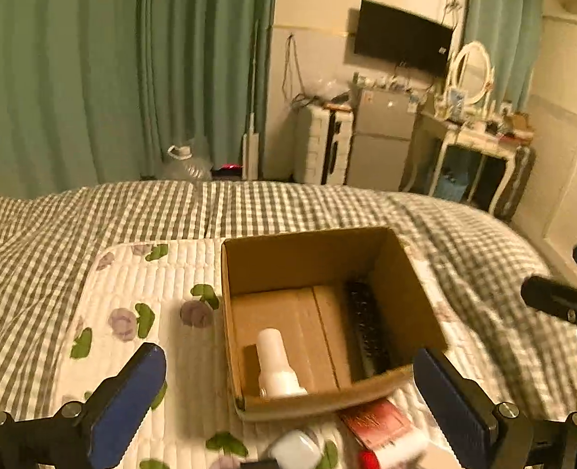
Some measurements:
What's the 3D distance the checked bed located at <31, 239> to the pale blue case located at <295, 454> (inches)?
Estimated: 22.1 in.
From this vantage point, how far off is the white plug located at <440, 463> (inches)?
That's 9.3 in.
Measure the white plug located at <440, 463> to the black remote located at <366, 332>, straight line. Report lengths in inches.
Somewhere around 8.0 in.
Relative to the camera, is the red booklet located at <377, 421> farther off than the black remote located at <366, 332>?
no
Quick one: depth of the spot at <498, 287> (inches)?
15.4 in or so.
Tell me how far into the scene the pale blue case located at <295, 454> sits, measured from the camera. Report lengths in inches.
9.9 in from the camera.
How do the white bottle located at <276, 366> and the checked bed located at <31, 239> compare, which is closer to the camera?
The white bottle, by the look of it.
